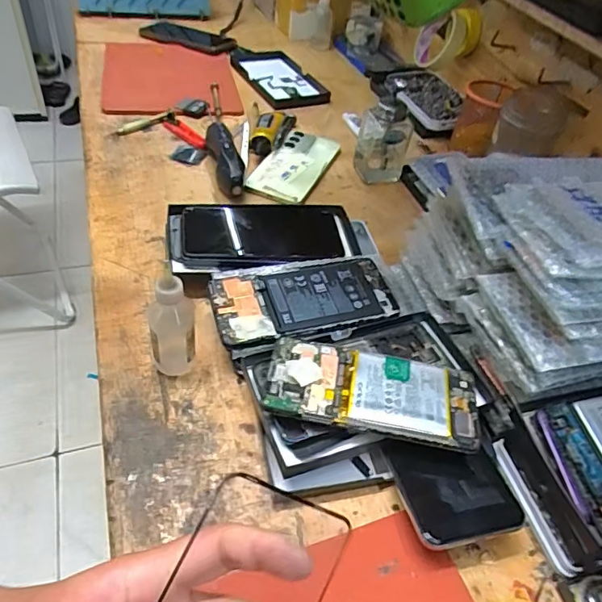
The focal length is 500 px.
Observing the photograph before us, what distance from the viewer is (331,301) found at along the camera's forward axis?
0.444 metres

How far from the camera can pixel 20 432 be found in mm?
1064

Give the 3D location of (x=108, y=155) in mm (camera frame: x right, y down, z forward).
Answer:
(-234, -177, 603)

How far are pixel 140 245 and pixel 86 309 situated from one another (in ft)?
2.974

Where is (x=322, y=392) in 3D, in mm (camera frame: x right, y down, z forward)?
(16, 67, 366)

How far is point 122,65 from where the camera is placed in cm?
77.8

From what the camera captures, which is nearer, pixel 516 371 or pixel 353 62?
pixel 516 371

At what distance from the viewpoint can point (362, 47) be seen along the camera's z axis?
873 millimetres

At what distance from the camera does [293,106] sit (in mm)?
729

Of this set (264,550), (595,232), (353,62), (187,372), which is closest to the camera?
(264,550)

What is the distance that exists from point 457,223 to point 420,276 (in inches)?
2.72

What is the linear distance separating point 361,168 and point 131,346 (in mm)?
383

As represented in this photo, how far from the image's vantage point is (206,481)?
35.3 centimetres

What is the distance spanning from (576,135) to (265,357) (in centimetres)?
43.7

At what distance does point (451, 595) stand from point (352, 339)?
0.195 m

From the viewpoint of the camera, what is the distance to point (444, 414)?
13.96 inches

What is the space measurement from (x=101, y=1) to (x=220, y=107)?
1.097ft

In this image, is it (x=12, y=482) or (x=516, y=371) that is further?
(x=12, y=482)

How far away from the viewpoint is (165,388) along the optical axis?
15.72 inches

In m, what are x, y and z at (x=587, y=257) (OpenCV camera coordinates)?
(0.177, -0.027, 0.307)

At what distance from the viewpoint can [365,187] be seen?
630 millimetres

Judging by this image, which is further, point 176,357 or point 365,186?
point 365,186

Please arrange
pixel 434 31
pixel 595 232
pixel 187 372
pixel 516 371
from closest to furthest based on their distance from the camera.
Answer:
pixel 595 232 → pixel 516 371 → pixel 187 372 → pixel 434 31
